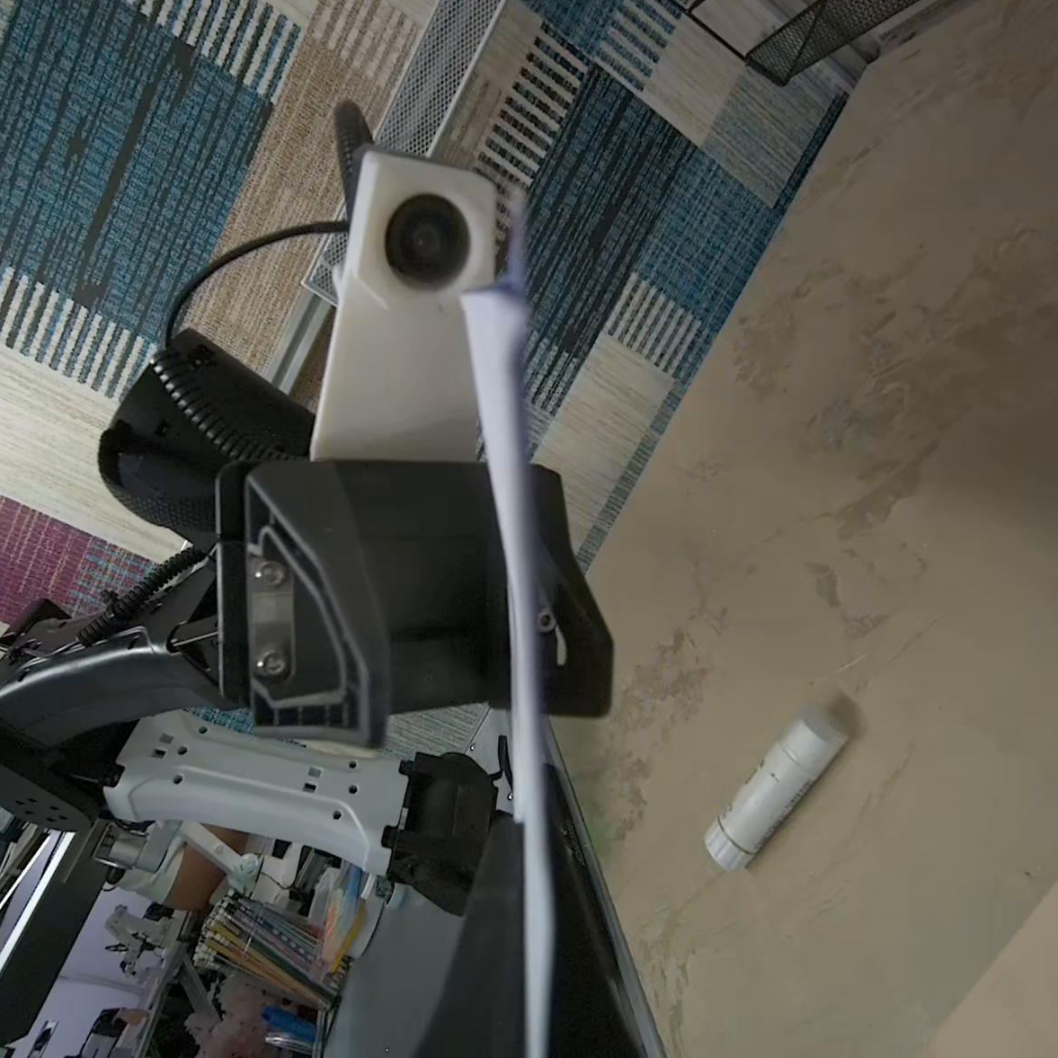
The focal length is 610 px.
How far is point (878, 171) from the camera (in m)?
0.52
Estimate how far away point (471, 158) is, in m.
0.64
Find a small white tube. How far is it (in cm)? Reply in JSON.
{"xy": [777, 786], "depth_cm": 32.3}
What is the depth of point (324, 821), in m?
0.42
